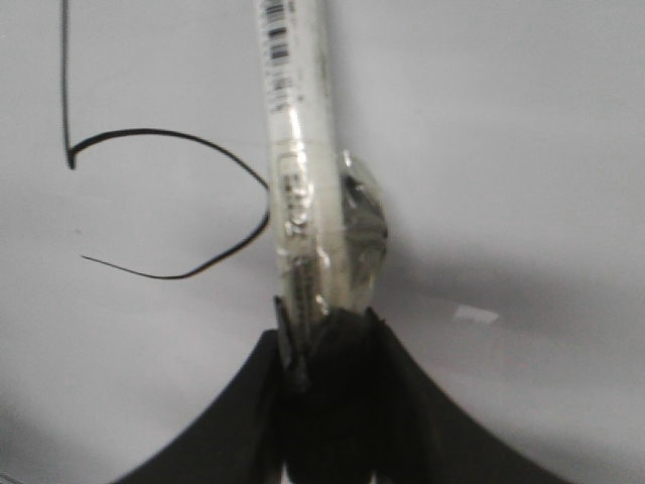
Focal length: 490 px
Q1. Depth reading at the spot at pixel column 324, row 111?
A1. around 10.7 centimeters

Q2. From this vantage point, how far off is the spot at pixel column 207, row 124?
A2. around 15.3 centimeters

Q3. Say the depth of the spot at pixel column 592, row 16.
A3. around 10.2 centimeters

